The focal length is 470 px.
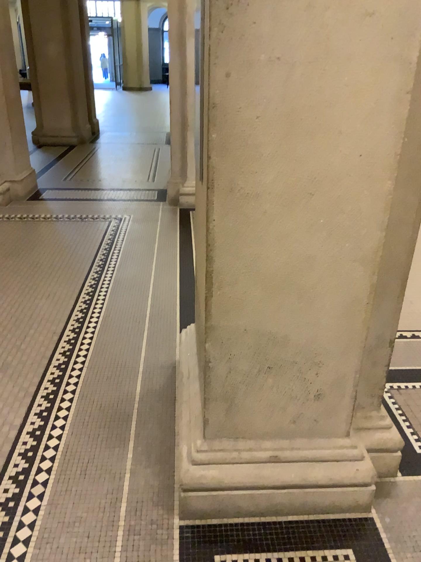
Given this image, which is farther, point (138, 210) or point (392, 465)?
point (138, 210)

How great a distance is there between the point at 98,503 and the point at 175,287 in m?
1.83

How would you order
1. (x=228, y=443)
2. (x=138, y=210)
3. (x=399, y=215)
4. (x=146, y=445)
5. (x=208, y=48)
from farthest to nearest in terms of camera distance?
(x=138, y=210)
(x=146, y=445)
(x=228, y=443)
(x=399, y=215)
(x=208, y=48)

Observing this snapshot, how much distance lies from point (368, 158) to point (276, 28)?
423 mm

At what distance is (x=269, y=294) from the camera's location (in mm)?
1464

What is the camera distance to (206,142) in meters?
1.27

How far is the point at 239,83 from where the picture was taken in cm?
120

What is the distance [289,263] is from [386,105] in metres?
0.51

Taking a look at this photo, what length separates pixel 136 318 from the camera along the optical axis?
3023 millimetres

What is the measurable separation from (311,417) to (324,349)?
0.96ft

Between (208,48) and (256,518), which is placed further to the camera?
(256,518)

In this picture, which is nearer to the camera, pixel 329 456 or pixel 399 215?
pixel 399 215

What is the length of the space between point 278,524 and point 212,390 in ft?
1.88

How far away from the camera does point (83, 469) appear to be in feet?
6.29

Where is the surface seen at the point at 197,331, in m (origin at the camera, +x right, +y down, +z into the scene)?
(-0.04, 0.19, 1.53)

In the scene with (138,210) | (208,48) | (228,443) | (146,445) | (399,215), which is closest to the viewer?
(208,48)

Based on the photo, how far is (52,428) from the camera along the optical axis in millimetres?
2121

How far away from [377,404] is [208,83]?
1.38m

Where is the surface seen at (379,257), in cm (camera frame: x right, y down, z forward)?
(57, -6, 156)

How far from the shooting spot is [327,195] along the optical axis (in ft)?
4.40

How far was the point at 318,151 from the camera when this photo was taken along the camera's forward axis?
50.6 inches

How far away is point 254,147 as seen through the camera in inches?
50.0

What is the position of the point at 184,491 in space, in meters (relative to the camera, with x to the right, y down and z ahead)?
(-0.09, 0.79, 1.70)
